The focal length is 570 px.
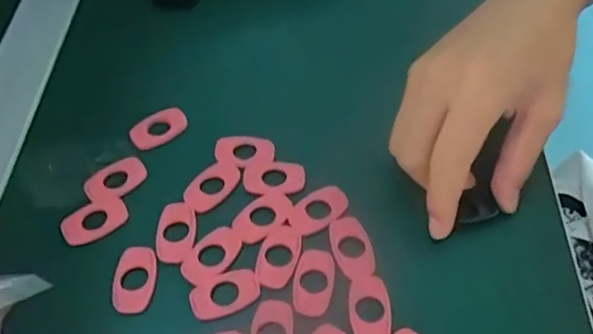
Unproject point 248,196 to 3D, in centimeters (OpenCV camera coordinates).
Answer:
(-2.6, 1.6, 30.3)

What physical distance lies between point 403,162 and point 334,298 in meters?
0.076

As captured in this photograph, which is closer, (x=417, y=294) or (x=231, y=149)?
(x=417, y=294)

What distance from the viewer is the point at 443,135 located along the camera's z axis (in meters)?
0.268

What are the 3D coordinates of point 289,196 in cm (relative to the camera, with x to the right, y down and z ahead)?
(-0.4, 1.5, 30.1)

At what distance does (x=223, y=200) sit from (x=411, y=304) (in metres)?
0.109

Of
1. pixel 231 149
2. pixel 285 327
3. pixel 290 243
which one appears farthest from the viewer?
pixel 231 149

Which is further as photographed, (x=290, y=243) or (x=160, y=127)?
(x=160, y=127)

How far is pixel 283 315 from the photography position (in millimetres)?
261

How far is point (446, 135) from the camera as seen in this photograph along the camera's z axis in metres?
0.267

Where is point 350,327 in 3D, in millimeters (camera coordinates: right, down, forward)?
(25, 73, 258)

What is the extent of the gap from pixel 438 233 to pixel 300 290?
73 millimetres

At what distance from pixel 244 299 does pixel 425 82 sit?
13.7cm

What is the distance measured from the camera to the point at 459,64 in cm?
26.5

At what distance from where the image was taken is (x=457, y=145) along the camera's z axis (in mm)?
265

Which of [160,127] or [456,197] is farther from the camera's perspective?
[160,127]

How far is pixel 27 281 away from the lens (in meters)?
0.263

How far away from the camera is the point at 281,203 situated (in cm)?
29.8

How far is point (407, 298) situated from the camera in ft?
0.927

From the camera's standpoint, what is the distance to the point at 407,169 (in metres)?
0.285

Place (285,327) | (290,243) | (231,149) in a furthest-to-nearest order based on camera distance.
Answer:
(231,149)
(290,243)
(285,327)

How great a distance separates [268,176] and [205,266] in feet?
0.204
